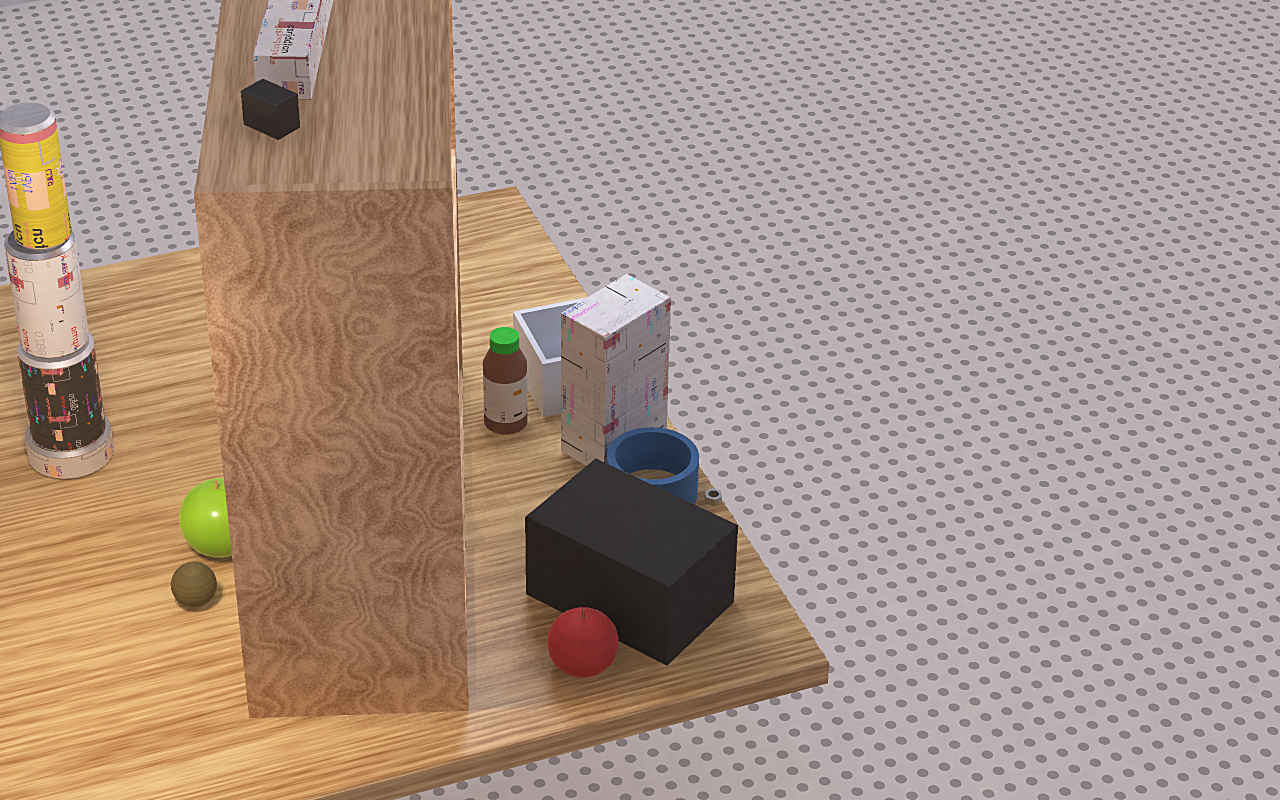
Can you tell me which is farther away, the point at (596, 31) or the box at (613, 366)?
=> The point at (596, 31).
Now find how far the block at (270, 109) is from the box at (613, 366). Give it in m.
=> 0.6 m.
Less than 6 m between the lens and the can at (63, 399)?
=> Yes.
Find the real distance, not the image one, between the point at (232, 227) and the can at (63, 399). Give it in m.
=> 0.6 m.
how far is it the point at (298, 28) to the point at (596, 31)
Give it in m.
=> 2.9 m.
